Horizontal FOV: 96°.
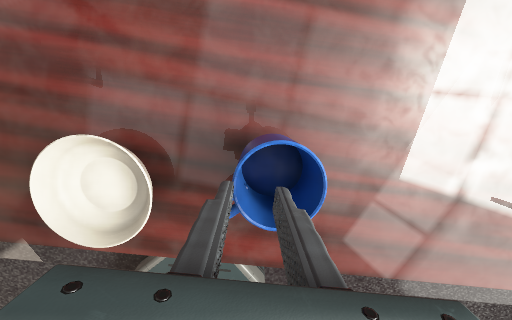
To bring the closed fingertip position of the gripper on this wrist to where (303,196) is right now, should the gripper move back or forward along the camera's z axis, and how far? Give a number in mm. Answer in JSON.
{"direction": "forward", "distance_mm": 56}

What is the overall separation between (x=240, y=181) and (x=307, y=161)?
0.262 ft

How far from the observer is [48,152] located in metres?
0.255

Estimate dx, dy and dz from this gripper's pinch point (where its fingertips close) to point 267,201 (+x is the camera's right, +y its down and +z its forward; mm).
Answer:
(16, 19, 80)

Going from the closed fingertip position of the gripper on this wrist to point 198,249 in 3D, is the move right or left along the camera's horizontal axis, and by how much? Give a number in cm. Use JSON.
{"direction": "left", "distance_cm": 2.3}

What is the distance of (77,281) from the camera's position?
64mm

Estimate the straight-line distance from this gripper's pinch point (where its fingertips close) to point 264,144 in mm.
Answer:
47

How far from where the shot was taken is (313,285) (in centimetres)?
9.0

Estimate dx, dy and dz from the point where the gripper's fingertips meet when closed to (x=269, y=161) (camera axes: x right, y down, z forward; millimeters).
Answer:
(19, -31, 89)

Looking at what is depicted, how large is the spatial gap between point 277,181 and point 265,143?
0.339 feet

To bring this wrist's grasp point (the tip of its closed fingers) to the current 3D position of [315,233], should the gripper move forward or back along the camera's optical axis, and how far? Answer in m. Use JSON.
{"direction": "back", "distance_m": 0.077}

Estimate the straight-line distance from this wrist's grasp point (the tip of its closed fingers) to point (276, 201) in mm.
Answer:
25

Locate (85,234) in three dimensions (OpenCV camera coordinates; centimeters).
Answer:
(-21.0, 9.2, 28.5)

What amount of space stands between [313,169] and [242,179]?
88mm

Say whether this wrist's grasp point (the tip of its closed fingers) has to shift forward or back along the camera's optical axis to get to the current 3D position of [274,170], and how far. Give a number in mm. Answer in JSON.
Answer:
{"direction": "forward", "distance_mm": 91}

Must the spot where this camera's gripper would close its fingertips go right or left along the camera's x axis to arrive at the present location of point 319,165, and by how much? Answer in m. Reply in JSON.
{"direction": "right", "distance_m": 0.061}

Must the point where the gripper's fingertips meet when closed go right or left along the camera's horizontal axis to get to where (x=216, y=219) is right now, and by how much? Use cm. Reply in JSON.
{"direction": "left", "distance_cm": 2.0}

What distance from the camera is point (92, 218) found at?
29.9cm

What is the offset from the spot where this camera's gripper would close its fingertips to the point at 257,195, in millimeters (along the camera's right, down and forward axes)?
(4, 12, 88)

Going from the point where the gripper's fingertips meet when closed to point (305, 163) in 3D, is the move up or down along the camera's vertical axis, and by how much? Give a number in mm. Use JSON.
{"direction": "up", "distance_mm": 28}
